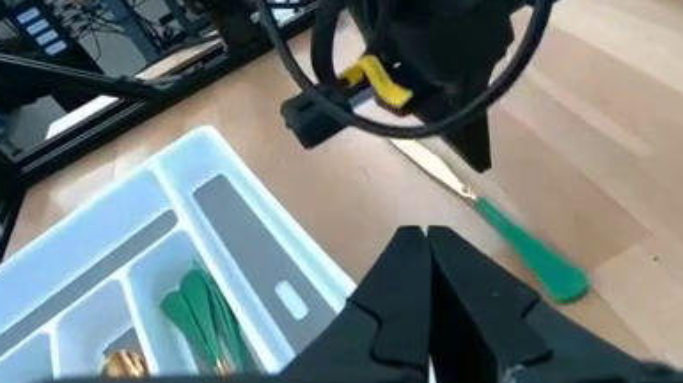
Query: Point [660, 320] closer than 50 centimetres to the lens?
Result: Yes
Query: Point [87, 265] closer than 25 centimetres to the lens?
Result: No
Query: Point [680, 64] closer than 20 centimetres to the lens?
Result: No
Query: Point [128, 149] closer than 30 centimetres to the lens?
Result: No
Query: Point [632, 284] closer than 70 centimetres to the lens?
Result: Yes
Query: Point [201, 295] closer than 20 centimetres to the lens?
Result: No
